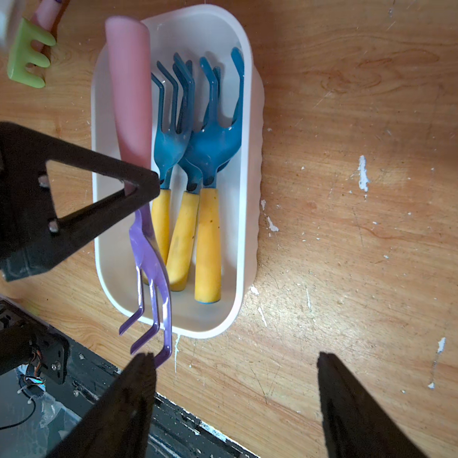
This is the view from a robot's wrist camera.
Which would survive longer if the image were gradually cropped from the right: the pink handle at (128,34) or the yellow handle at (209,228)?
(A) the yellow handle (B) the pink handle
Answer:
(B) the pink handle
With image rows numbered from the top starting at zero, is the row number of the yellow handle at (209,228) smaller than that of the pink handle at (128,34)?
(A) no (B) yes
Answer:
(A) no
Once the photo is flipped top to bottom, which side of the frame holds the pink handle at (128,34), right or left?
(A) left (B) right
Answer:
(A) left
